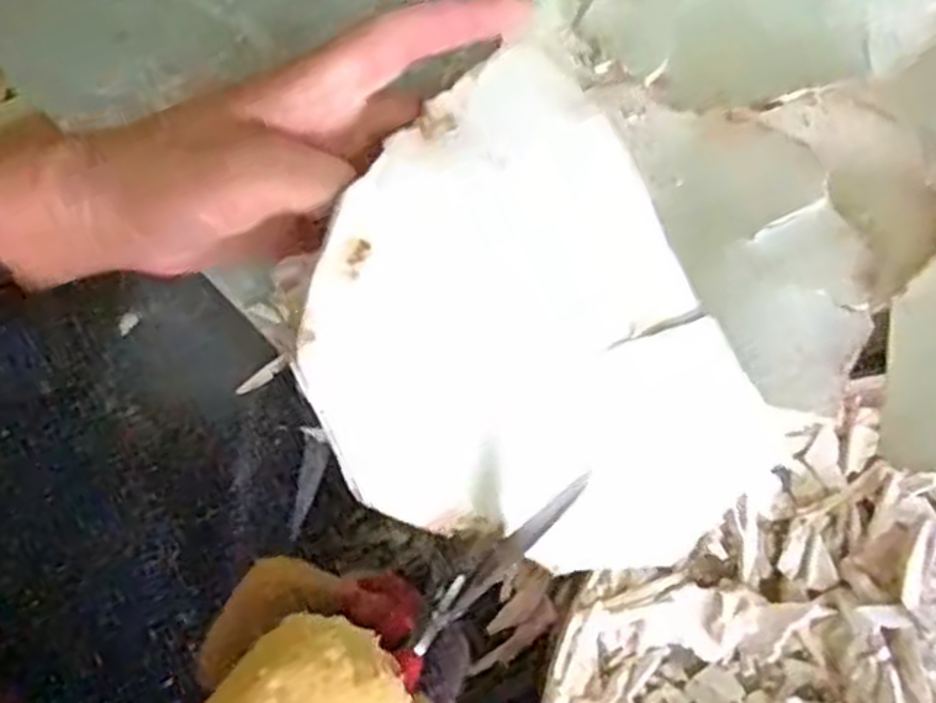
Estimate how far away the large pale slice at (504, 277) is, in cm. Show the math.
Endpoints: (432, 99), (681, 560)
True span ~ 17.4 cm
Span in the image = sqrt((681 - 432)**2 + (560 - 99)**2) = 524 px
Focal length ~ 940 px
Depth = focal length * true span / span in the image = 940 * 17.4 / 524 = 31.2 cm
